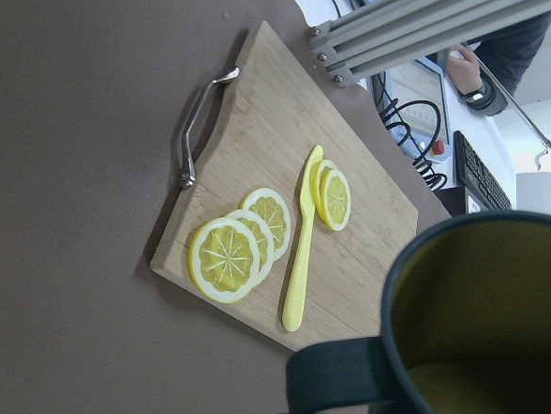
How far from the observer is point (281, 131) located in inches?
14.82

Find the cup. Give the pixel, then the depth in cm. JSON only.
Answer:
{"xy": [478, 325], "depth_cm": 15.6}

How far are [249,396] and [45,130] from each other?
235mm

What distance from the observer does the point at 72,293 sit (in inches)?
9.55

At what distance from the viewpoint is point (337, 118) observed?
451 millimetres

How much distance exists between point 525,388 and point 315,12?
0.640 m

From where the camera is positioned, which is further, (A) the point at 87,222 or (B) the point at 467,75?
(B) the point at 467,75

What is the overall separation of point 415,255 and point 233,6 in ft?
1.063

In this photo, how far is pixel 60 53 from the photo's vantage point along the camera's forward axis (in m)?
0.254

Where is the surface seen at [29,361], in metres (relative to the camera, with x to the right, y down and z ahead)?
(-0.126, 0.079, 0.222)

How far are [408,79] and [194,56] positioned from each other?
0.627m

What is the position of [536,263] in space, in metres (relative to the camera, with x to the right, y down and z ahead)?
(0.079, 0.017, 0.133)

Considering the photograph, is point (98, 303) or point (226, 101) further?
point (226, 101)

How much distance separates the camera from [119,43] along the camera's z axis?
28.5 cm

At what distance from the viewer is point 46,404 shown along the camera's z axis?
22.5 cm

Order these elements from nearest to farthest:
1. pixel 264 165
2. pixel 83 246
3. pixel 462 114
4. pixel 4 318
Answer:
pixel 4 318 → pixel 83 246 → pixel 264 165 → pixel 462 114

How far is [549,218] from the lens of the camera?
0.124 metres

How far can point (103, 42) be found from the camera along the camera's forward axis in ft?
0.908
